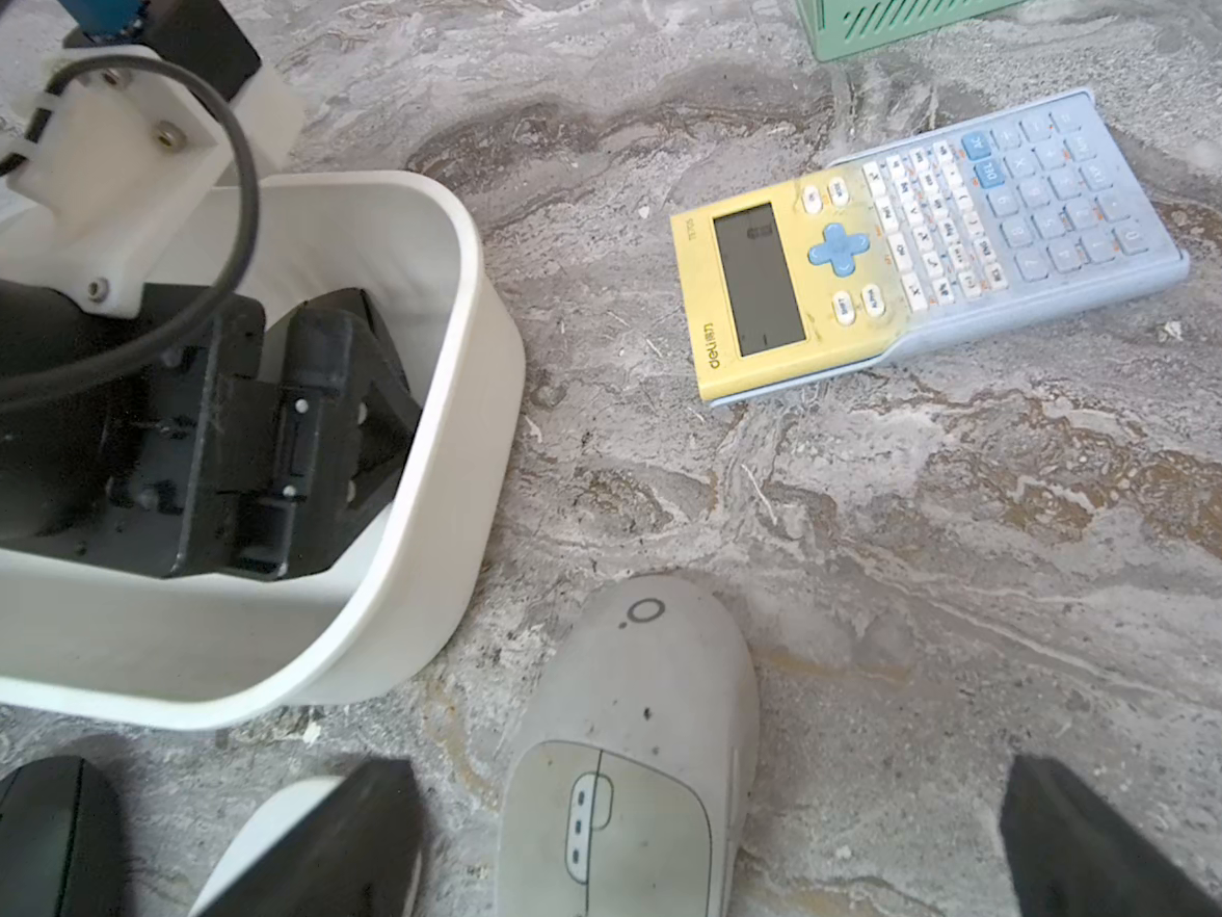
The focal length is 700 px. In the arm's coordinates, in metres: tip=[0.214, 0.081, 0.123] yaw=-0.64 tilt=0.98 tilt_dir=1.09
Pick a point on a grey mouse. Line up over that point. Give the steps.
Grey mouse: at (634, 762)
Going straight down, the gripper lands at: (814, 798)
Gap right in the image ≈ -0.040 m
Gap up in the image ≈ 0.007 m
Image right, in the arm's axes = (cos(yaw), sin(yaw)) = (cos(-0.64), sin(-0.64)) = (0.802, -0.597)
Image up, in the arm's axes = (-sin(yaw), cos(yaw)) = (0.597, 0.802)
Move = gap right × image right + gap up × image up = -0.040 × (0.802, -0.597) + 0.007 × (0.597, 0.802) = (-0.028, 0.029) m
Goal = tip + move = (0.214, 0.081) + (-0.028, 0.029) = (0.186, 0.110) m
Distance to move = √((-0.028)² + 0.029²) = 0.040 m
Lined up to begin with (within 0.02 m)? 0.040 ≥ 0.02, so no
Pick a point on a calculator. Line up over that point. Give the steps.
Calculator: at (966, 234)
Going straight down, the gripper lands at: (814, 798)
Gap right in the image ≈ 0.065 m
Gap up in the image ≈ 0.164 m
Image right, in the arm's axes = (cos(yaw), sin(yaw)) = (cos(-0.64), sin(-0.64)) = (0.802, -0.597)
Image up, in the arm's axes = (-sin(yaw), cos(yaw)) = (0.597, 0.802)
Move = gap right × image right + gap up × image up = 0.065 × (0.802, -0.597) + 0.164 × (0.597, 0.802) = (0.150, 0.093) m
Goal = tip + move = (0.214, 0.081) + (0.150, 0.093) = (0.364, 0.174) m
Distance to move = √(0.150² + 0.093²) = 0.176 m
Lined up to begin with (within 0.02 m)? 0.176 ≥ 0.02, so no
